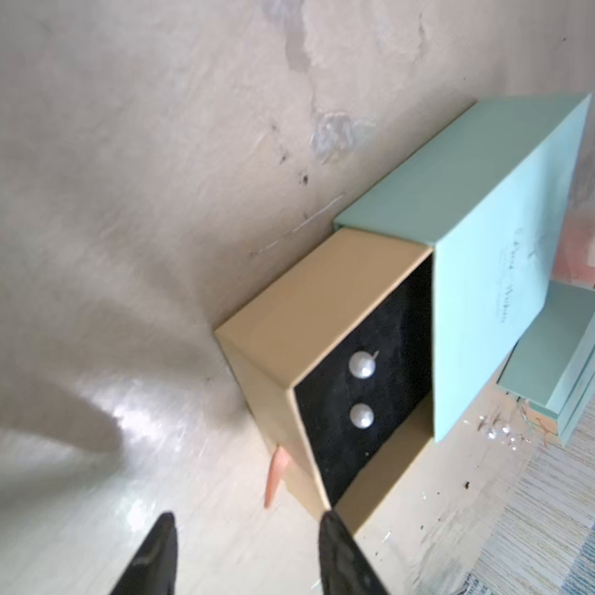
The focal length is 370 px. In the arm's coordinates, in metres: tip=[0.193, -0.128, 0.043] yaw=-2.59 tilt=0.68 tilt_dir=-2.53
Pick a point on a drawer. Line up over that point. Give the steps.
Drawer: at (289, 318)
Going straight down, the gripper lands at: (197, 463)
Error right in the picture ~ 0.020 m
Error up in the picture ~ 0.046 m
Picture right, in the arm's axes = (cos(yaw), sin(yaw)) = (cos(-2.59), sin(-2.59)) = (-0.852, -0.524)
Picture up, in the arm's axes = (-sin(yaw), cos(yaw)) = (0.524, -0.852)
Move = error right * picture right + error up * picture up = 0.020 * (-0.852, -0.524) + 0.046 * (0.524, -0.852) = (0.007, -0.050) m
Target = tip + move = (0.193, -0.128) + (0.007, -0.050) = (0.200, -0.178) m
Distance to move = sqrt(0.007**2 + (-0.050)**2) = 0.050 m
Lined up to begin with (within 0.02 m)? 0.050 >= 0.02, so no
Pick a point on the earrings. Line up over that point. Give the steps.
Earrings: at (361, 365)
Going straight down, the gripper lands at: (197, 463)
Error right in the picture ~ 0.050 m
Error up in the picture ~ 0.023 m
Picture right, in the arm's axes = (cos(yaw), sin(yaw)) = (cos(-2.59), sin(-2.59)) = (-0.852, -0.524)
Picture up, in the arm's axes = (-sin(yaw), cos(yaw)) = (0.524, -0.852)
Move = error right * picture right + error up * picture up = 0.050 * (-0.852, -0.524) + 0.023 * (0.524, -0.852) = (-0.031, -0.046) m
Target = tip + move = (0.193, -0.128) + (-0.031, -0.046) = (0.162, -0.174) m
Distance to move = sqrt((-0.031)**2 + (-0.046)**2) = 0.055 m
Lined up to begin with (within 0.02 m)? 0.055 >= 0.02, so no
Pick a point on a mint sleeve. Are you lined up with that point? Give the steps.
Mint sleeve: at (498, 227)
Going straight down, the gripper lands at: (197, 463)
Error right in the picture ~ 0.091 m
Error up in the picture ~ 0.062 m
Picture right, in the arm's axes = (cos(yaw), sin(yaw)) = (cos(-2.59), sin(-2.59)) = (-0.852, -0.524)
Picture up, in the arm's axes = (-sin(yaw), cos(yaw)) = (0.524, -0.852)
Move = error right * picture right + error up * picture up = 0.091 * (-0.852, -0.524) + 0.062 * (0.524, -0.852) = (-0.045, -0.101) m
Target = tip + move = (0.193, -0.128) + (-0.045, -0.101) = (0.148, -0.229) m
Distance to move = sqrt((-0.045)**2 + (-0.101)**2) = 0.111 m
Lined up (within 0.02 m)? 0.111 >= 0.02, so no
